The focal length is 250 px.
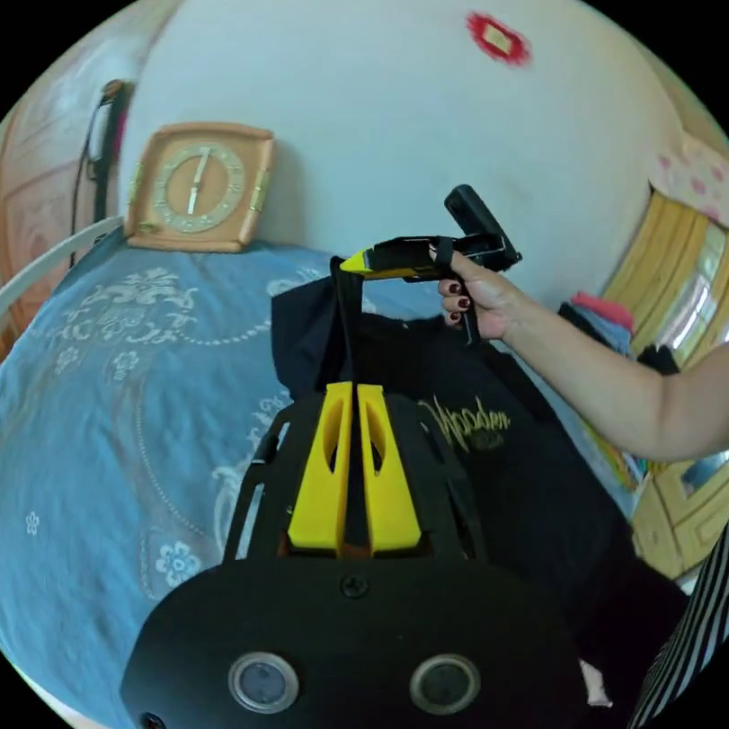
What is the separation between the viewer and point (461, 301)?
0.843 feet

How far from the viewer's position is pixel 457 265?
24.0 centimetres

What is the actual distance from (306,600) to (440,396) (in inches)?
18.80

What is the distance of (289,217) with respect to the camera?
32.57 inches

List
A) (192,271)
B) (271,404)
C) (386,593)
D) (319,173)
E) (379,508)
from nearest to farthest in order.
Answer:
(386,593) < (379,508) < (271,404) < (192,271) < (319,173)

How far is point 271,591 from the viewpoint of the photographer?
0.126ft

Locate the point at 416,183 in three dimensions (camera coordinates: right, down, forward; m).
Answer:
(0.202, -0.702, 0.835)

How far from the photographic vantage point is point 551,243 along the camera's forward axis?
43.51 inches

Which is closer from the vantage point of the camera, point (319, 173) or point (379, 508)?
point (379, 508)

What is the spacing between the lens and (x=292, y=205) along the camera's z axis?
800 millimetres

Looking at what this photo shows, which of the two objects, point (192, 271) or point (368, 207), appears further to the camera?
point (368, 207)

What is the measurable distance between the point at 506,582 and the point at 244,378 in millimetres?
384

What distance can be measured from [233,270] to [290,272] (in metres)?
0.16

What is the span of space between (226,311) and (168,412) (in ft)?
0.85

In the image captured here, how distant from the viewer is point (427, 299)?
0.86 meters

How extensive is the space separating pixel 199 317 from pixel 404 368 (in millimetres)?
423

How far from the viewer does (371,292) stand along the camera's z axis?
29.22 inches

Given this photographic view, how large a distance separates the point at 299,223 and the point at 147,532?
98.1cm

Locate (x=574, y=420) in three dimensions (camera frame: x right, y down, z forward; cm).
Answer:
(68.7, 15.9, 64.0)

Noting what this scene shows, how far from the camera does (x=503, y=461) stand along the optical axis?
1.338 feet

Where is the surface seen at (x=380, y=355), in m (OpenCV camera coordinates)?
(0.033, -0.019, 0.515)

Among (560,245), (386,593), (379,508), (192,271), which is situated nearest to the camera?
(386,593)

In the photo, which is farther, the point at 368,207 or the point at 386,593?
the point at 368,207
